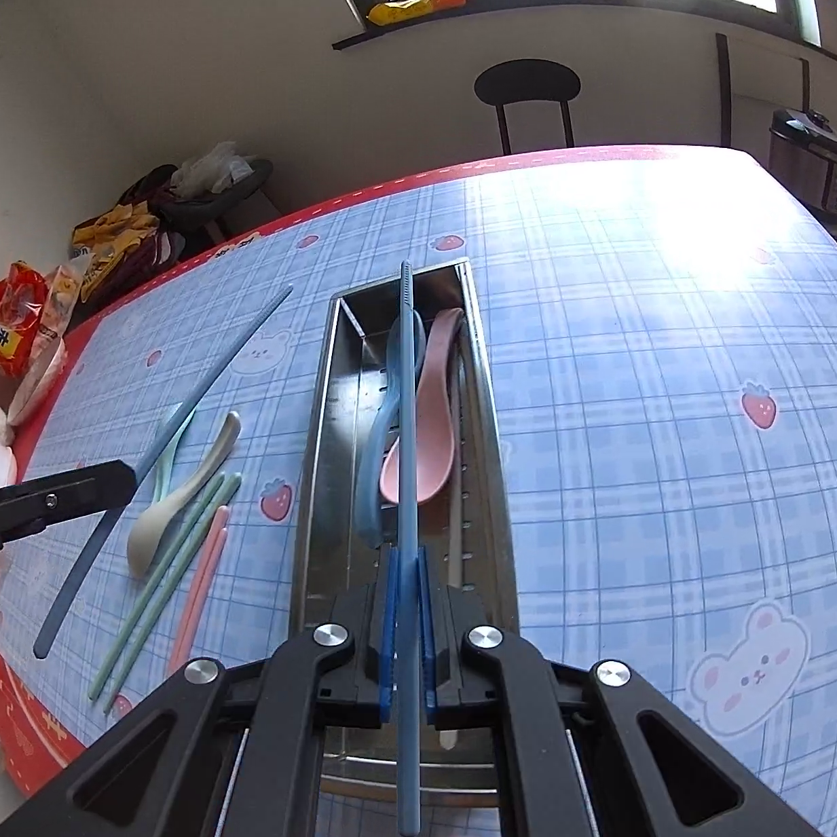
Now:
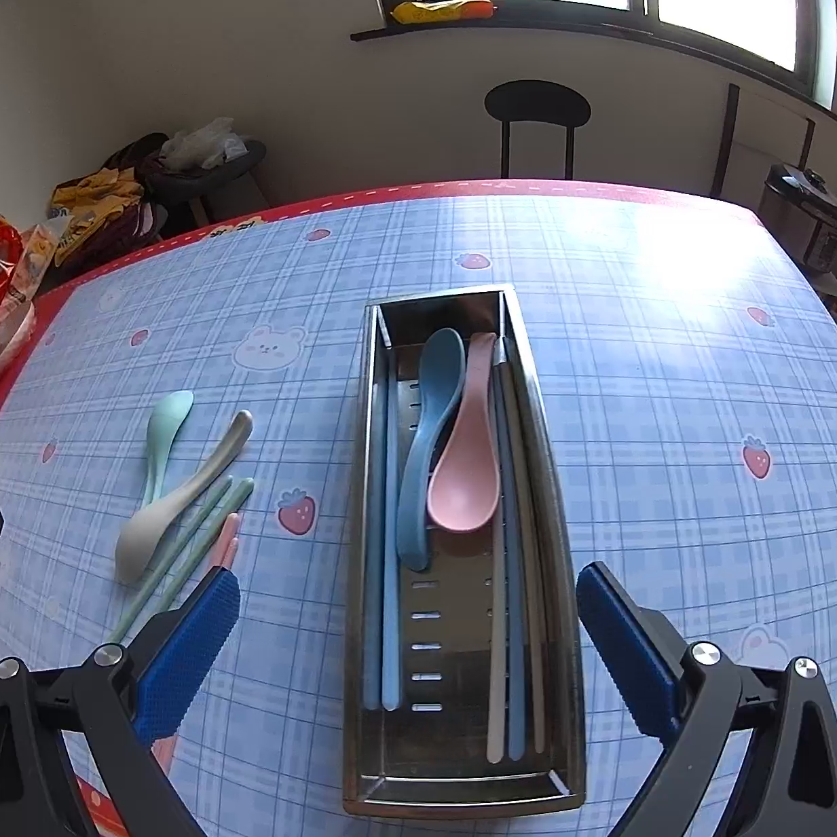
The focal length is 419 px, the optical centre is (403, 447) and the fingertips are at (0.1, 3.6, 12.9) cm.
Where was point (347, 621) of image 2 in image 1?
[294, 593]
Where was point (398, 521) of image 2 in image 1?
[358, 500]
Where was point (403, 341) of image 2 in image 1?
[374, 330]
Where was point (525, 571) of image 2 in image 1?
[487, 544]
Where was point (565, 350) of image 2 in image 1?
[535, 315]
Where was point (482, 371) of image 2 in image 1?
[442, 346]
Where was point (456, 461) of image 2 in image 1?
[413, 437]
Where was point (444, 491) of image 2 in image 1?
[395, 467]
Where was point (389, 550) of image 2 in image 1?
[353, 530]
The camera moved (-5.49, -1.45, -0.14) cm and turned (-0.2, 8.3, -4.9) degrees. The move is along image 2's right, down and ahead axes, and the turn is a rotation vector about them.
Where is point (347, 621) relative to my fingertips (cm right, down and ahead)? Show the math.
Same point in image 1: (294, 593)
Lens distortion: small
With the camera's turn undone = (294, 593) rotated by (0.2, -8.3, 4.9) degrees = (213, 586)
Disparity in x = 213 - 347 = -134 px
Pixels from centre = 213 - 403 = -190 px
Depth = (focal length * move right - pixels from centre * move ahead) / disparity = (419 * (-5.49) - (-190) * (-0.14)) / (-134) = (-2300.31 - 26.6) / (-134) = -2326.91 / (-134) = 17.4 cm
Right of the camera: about -2.5 cm
Down from the camera: about 7.7 cm
From the fingertips = (right, down, depth) - fingertips = (-2.5, 7.7, 17.4) - (0.1, 3.6, 12.9) = (-2.6, 4.1, 4.5) cm
Would closing now pinch that exact spot? no
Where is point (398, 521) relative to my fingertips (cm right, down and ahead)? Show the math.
Same point in image 1: (358, 500)
Lens distortion: small
With the camera's turn undone = (358, 500) rotated by (0.2, -8.3, 4.9) degrees = (291, 493)
Disparity in x = 291 - 398 = -107 px
Pixels from centre = 291 - 403 = -112 px
Depth = (focal length * move right - pixels from centre * move ahead) / disparity = (419 * (-5.49) - (-112) * (-0.14)) / (-107) = (-2300.31 - 15.68) / (-107) = -2315.99 / (-107) = 21.6 cm
Right of the camera = (x - centre x) * depth / focal length = (398 - 403) * 21.6 / 419 = -0.3 cm
Down from the camera = (y - centre y) * depth / focal length = (521 - 447) * 21.6 / 419 = 3.8 cm
From the fingertips = (right, down, depth) - fingertips = (-0.3, 3.8, 21.6) - (0.1, 3.6, 12.9) = (-0.4, 0.2, 8.7) cm
Would closing now pinch that exact spot? no
